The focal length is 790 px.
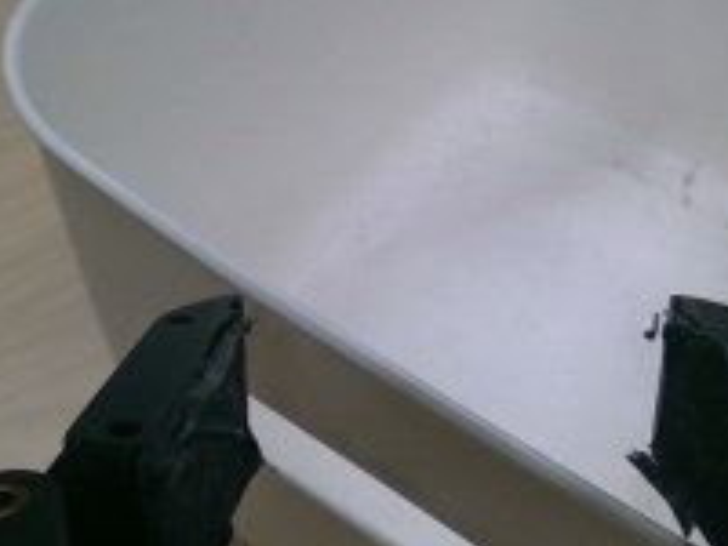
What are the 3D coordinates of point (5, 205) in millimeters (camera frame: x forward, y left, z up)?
(300, 133, 25)

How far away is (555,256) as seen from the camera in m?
0.311

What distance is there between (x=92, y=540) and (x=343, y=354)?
4.2cm

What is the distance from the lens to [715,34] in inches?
12.84

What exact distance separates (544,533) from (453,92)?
10.41 inches

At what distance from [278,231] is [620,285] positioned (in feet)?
0.438

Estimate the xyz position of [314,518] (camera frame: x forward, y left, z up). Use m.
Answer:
(0.176, 0.011, -0.055)

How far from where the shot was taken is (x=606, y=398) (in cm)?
27.4

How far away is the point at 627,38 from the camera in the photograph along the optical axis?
0.342 meters

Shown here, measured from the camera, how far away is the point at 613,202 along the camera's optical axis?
1.088 feet

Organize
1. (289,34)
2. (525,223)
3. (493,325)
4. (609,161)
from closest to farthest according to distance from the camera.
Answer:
(289,34)
(493,325)
(525,223)
(609,161)

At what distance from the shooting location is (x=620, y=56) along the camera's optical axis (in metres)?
0.345

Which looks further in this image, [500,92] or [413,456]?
[500,92]

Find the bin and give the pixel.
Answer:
(529,154)

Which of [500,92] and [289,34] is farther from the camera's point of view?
[500,92]

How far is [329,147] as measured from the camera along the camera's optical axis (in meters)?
0.296

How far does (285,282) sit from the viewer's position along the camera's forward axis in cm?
28.8

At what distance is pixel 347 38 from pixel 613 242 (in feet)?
0.436
